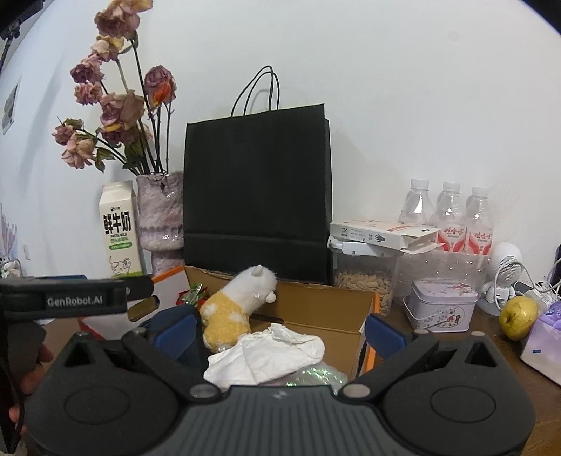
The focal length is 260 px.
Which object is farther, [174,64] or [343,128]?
[174,64]

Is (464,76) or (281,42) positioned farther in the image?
(281,42)

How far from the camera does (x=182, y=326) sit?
0.372 ft

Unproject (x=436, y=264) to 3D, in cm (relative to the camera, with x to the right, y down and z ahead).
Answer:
(26.9, 1.9, 39.5)

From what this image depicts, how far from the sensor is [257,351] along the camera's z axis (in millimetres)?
233

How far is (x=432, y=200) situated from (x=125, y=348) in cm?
49.1

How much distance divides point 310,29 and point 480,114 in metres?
0.376

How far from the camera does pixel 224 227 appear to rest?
42.1cm

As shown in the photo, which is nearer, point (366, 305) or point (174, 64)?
point (366, 305)

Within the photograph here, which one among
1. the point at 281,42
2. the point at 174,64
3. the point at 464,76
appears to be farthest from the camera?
the point at 174,64

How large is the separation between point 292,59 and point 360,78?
0.139m

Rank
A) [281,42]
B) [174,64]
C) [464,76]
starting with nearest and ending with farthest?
[464,76]
[281,42]
[174,64]

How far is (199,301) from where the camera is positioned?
40.0 centimetres

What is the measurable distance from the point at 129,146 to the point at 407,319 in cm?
56.7

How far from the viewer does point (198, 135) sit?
0.400 metres

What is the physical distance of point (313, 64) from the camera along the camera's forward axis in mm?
406

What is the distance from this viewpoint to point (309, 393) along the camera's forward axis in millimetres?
55

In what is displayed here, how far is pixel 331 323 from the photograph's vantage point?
1.188ft

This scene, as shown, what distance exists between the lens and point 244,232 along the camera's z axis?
0.412 metres

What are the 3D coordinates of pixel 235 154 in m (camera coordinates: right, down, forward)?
(-0.073, -0.156, 0.388)

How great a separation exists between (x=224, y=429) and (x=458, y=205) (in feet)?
1.606

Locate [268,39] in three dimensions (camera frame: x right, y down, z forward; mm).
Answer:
(-28, -447, 410)

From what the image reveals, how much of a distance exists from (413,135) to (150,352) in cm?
49.3
